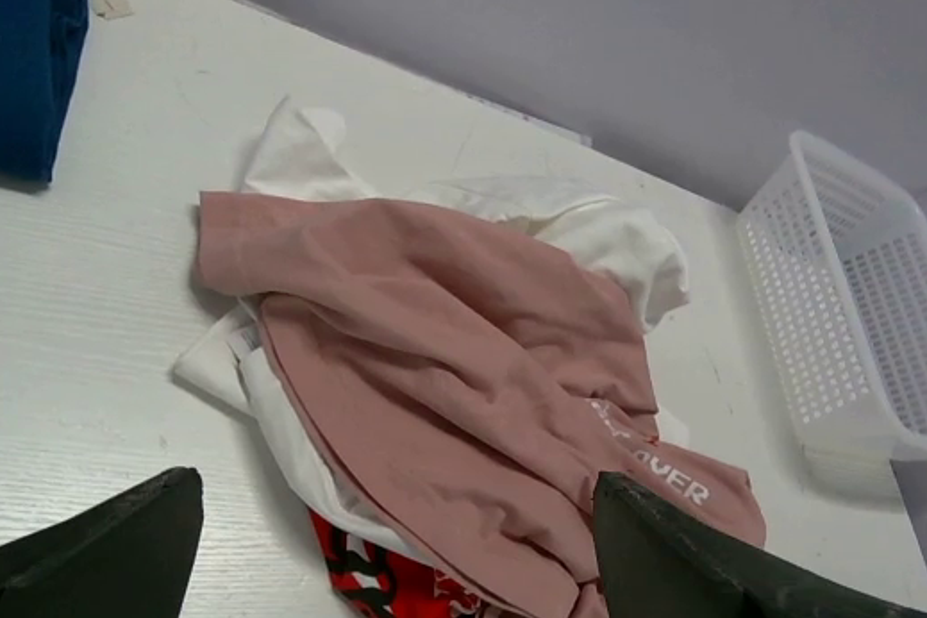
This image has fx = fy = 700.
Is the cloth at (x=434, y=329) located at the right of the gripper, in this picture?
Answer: Yes
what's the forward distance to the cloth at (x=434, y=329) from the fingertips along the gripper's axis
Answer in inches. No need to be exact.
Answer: 8
